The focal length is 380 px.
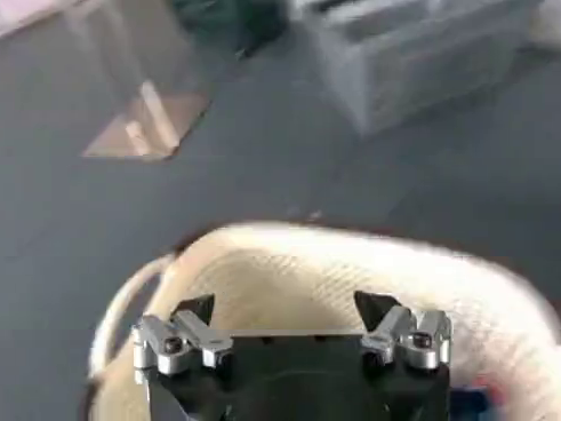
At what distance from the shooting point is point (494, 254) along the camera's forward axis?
58.9 cm

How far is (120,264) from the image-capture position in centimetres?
71.4

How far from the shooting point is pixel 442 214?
66.0 cm

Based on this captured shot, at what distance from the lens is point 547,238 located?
59.2 centimetres

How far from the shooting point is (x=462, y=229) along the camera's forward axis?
0.632 meters

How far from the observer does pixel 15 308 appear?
689mm

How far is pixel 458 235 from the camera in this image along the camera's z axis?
2.055 ft

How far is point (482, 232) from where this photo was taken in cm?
61.9
